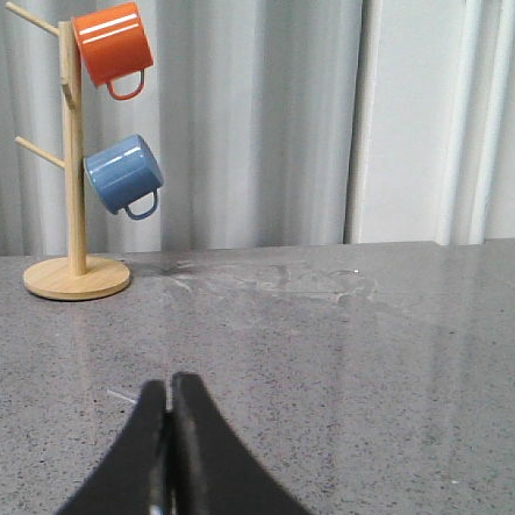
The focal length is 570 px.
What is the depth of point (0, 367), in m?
0.477
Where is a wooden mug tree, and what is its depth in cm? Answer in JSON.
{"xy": [80, 276], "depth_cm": 65.6}
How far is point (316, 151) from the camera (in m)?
0.783
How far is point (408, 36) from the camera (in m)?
0.724
